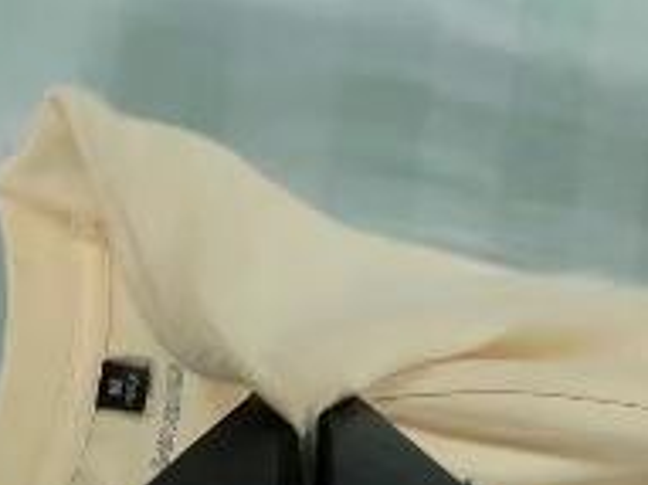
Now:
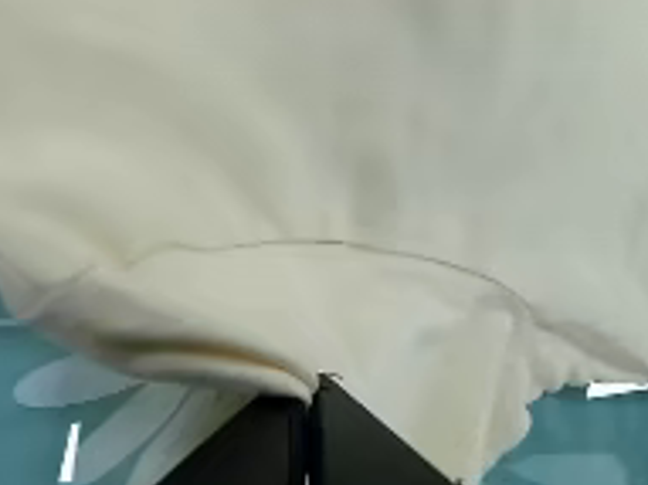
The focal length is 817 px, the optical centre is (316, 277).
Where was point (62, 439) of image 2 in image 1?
out of view
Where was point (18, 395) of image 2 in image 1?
out of view
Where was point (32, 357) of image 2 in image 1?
out of view
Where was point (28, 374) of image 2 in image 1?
out of view
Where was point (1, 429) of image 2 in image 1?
out of view
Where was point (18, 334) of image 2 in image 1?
out of view
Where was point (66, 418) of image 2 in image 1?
out of view
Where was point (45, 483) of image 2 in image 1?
out of view
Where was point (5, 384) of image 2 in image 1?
out of view
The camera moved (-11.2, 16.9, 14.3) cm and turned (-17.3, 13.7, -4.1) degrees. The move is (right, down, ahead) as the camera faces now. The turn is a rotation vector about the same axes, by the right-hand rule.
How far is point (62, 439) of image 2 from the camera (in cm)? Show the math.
Match in image 1: out of view, so can't triangulate
Estimated depth ≈ 18.5 cm
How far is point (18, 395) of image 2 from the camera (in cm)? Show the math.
Match in image 1: out of view, so can't triangulate
Estimated depth ≈ 17.5 cm
